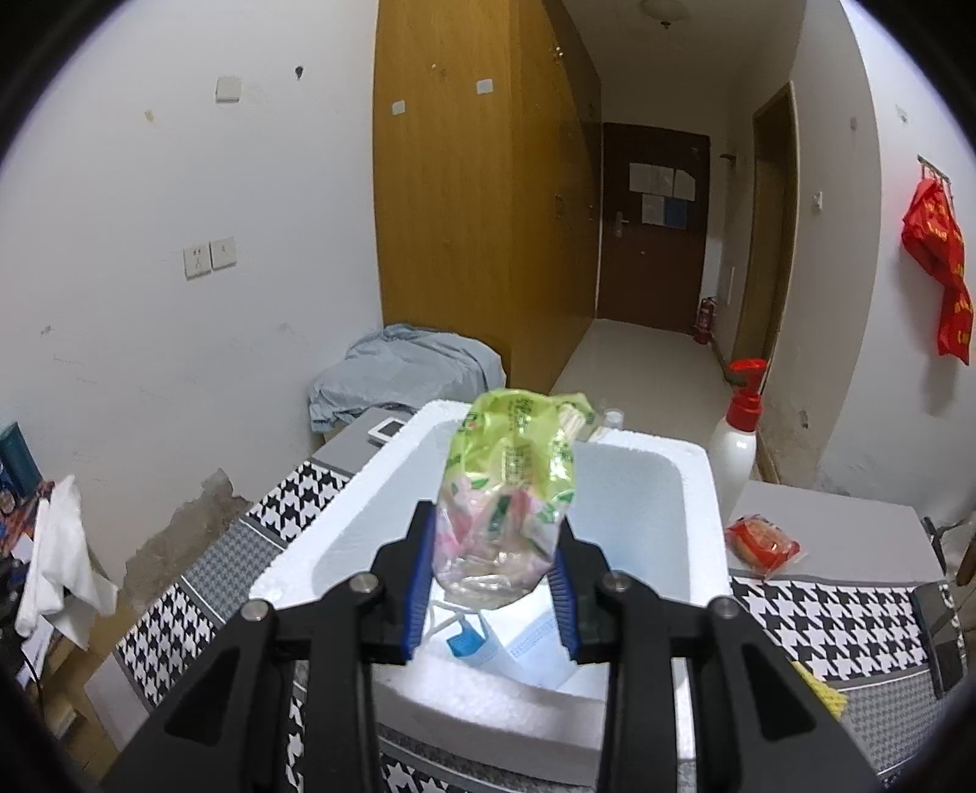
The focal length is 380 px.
**Question:** Is the green snack bag located at column 506, row 494 less than 0.07 m wide?
**Answer:** Yes

**Question:** is the green snack bag located at column 506, row 494 closer to the camera than the foam box located at column 645, row 502 or farther? one word please
**Answer:** closer

